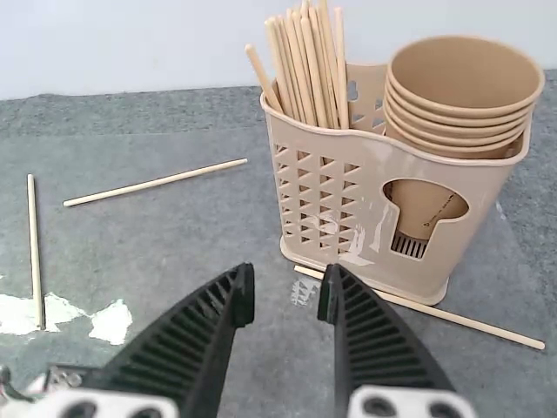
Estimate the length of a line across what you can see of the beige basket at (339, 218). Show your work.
True size ≈ 13.5 cm
Edges: (269, 135), (481, 220)
Apparent size = √((481 − 269)² + (220 − 135)²) = 228 px
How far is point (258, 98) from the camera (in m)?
0.50
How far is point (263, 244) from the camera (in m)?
0.36
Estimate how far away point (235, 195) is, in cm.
39.7
